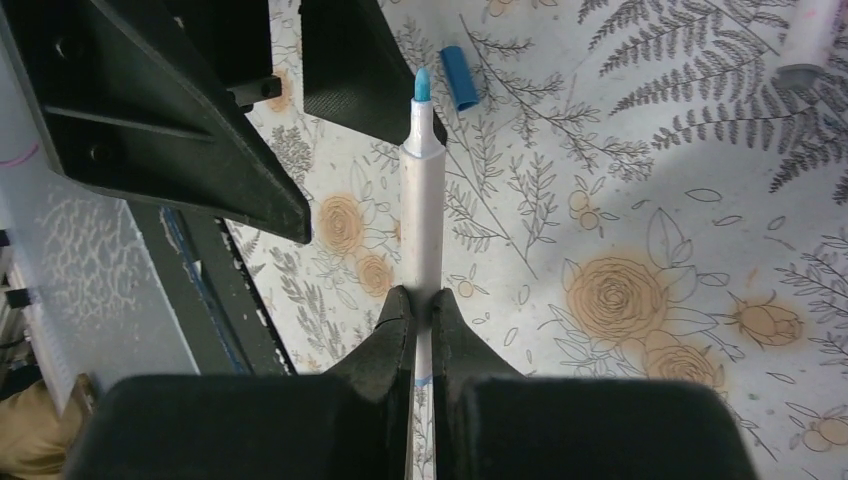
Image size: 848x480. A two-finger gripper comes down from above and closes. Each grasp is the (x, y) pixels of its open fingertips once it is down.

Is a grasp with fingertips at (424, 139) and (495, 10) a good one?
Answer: No

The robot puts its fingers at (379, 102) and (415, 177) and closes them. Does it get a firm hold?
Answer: No

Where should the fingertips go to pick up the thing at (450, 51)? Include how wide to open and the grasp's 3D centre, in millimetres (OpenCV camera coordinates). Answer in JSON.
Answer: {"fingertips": [[442, 29], [479, 126]], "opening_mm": 55, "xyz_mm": [17, -86, 221]}

